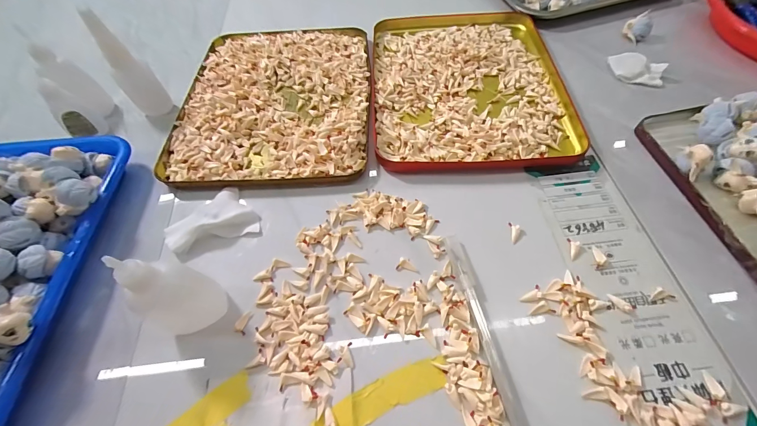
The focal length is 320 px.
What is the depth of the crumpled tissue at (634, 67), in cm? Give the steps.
Edge pixels: (607, 60), (661, 76)
Physical span: about 6.3 cm
Apparent span = sqrt((661 - 607)^2 + (76 - 60)^2) = 56 px
Distance from the camera = focal length * physical span / apparent span = 320 * 6.3 / 56 = 36.0 cm
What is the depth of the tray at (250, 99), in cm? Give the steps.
Edge pixels: (158, 158), (367, 156)
Physical span: about 23.0 cm
Apparent span = sqrt((367 - 158)^2 + (158 - 156)^2) = 209 px
Distance from the camera = focal length * physical span / apparent span = 320 * 23.0 / 209 = 35.2 cm
